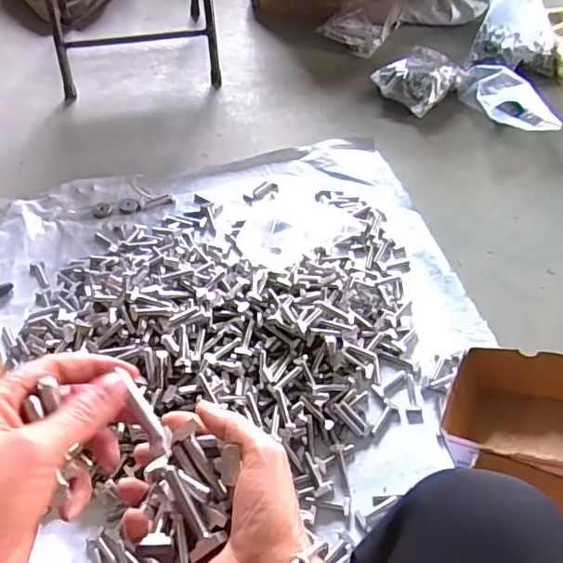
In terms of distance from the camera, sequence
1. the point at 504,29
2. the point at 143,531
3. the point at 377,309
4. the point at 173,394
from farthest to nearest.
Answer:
the point at 504,29 → the point at 377,309 → the point at 173,394 → the point at 143,531

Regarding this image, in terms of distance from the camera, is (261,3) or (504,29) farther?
(261,3)

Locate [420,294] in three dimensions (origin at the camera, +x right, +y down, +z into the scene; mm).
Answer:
(215, 21, 855)

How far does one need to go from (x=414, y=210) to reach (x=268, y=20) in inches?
28.08

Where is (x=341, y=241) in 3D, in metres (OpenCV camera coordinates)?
(0.098, -0.066, 0.900)

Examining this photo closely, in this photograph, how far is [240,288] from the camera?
0.784m

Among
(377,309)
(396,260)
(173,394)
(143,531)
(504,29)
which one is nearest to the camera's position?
(143,531)

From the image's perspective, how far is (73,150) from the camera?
1061mm

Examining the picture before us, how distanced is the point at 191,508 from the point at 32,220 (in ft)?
2.445

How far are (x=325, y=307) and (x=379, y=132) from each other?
0.497 meters

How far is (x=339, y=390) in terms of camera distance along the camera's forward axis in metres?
0.728

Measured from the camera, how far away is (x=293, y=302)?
0.775 meters

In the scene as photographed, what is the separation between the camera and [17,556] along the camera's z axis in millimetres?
244

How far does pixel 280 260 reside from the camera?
84.4 cm

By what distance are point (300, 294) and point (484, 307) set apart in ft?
0.946

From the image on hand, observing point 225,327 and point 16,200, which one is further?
point 16,200

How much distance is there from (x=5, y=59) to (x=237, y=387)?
0.996 metres

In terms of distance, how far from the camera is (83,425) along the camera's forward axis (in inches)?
10.47

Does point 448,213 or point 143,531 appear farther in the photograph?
point 448,213

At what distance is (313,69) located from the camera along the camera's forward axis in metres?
1.250

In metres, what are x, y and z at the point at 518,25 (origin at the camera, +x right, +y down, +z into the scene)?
(0.504, -0.543, 1.169)

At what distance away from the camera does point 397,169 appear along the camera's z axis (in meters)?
1.054

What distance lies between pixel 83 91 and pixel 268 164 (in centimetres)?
44.7
